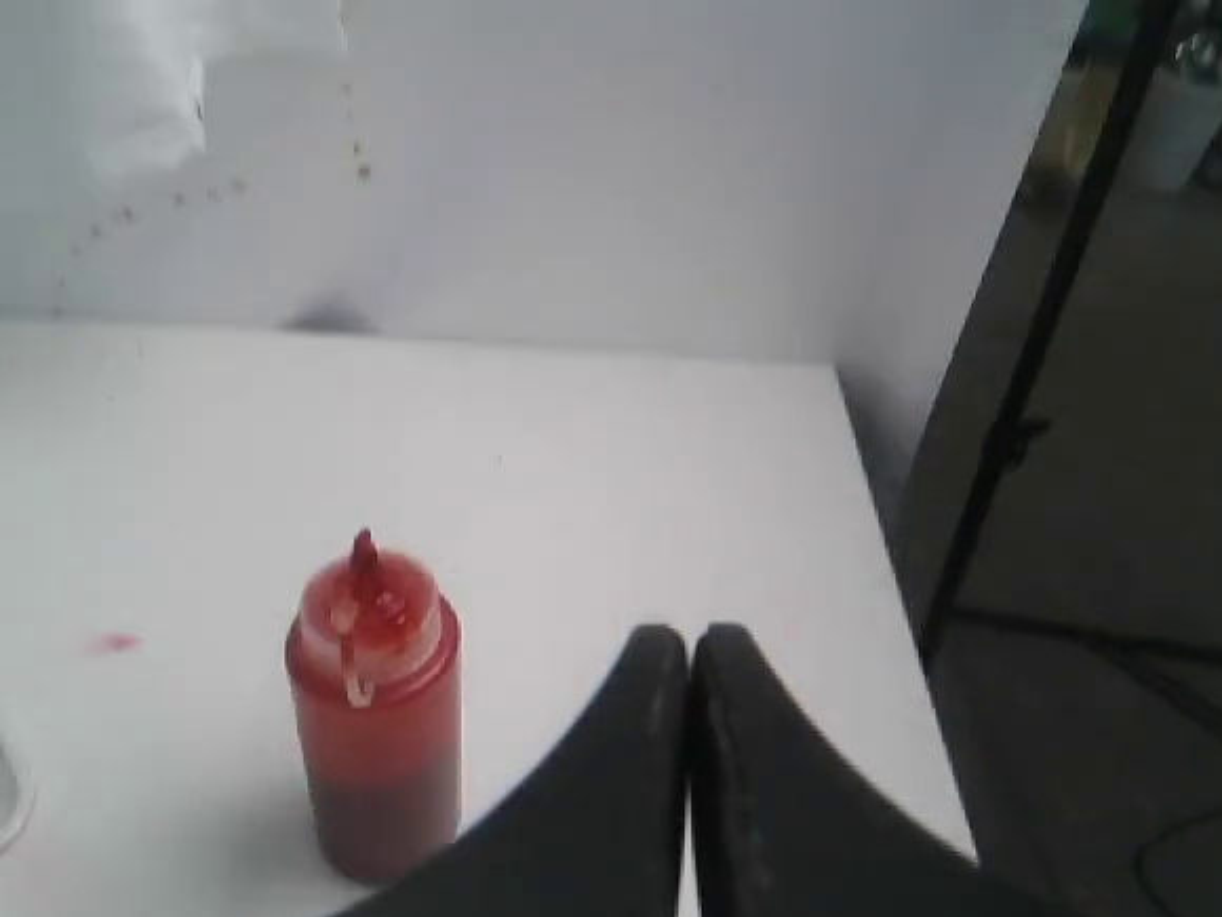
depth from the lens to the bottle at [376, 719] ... 0.423 meters
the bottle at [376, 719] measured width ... 0.068 meters
